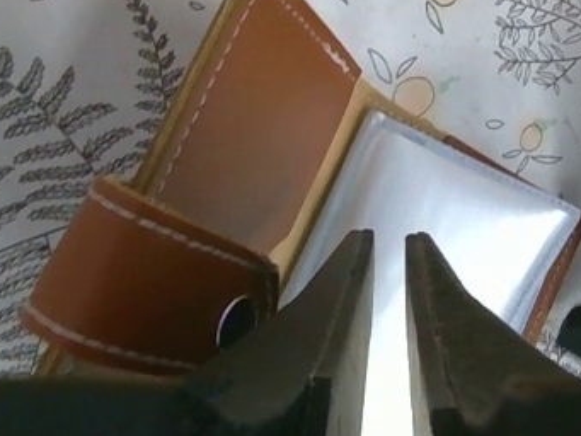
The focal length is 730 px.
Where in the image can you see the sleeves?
[476,220]

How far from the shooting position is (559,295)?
0.730ft

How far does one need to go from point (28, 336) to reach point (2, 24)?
0.06 metres

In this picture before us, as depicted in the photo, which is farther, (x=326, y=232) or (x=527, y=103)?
(x=527, y=103)

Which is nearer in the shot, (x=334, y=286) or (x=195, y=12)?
(x=334, y=286)

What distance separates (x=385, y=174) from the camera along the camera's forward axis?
0.569 feet

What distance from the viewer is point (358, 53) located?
7.02 inches

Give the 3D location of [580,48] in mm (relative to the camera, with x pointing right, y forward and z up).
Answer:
(87, 206, 50)

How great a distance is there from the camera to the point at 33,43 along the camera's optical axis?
15.1 cm

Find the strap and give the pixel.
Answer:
(135,280)

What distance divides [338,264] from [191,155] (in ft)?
0.11

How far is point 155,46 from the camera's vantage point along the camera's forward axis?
160mm

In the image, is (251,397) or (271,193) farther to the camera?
(271,193)

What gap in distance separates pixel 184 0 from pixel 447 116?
75 millimetres

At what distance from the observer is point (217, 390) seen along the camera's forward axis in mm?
76

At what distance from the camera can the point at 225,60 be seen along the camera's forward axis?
128mm

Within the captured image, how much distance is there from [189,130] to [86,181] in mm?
42

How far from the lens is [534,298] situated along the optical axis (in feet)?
0.67

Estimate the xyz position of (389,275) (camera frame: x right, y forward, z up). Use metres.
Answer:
(0.024, 0.175, -0.013)
